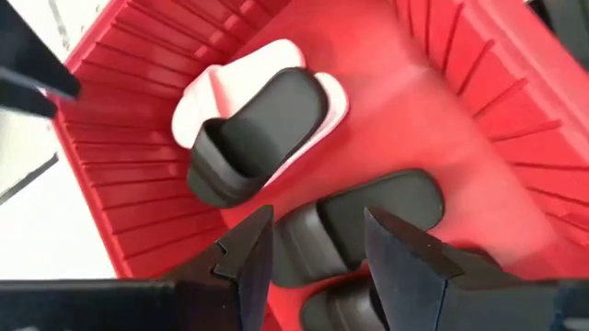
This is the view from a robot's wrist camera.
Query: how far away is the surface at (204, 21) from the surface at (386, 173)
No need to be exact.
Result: Just about 32 cm.
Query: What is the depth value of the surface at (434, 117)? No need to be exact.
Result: Approximately 38 cm.
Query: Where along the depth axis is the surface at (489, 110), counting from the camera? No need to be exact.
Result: Approximately 29 cm.
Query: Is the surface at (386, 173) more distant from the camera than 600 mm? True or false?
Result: false
